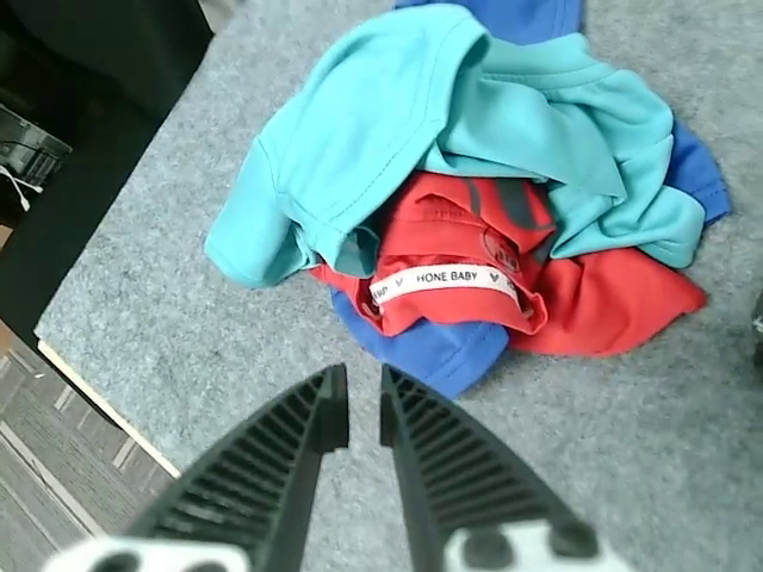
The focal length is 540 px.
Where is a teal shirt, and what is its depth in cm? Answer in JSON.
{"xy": [417, 89], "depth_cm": 22.1}
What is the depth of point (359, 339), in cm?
31.7
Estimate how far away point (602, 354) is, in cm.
28.1
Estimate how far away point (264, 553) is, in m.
0.076
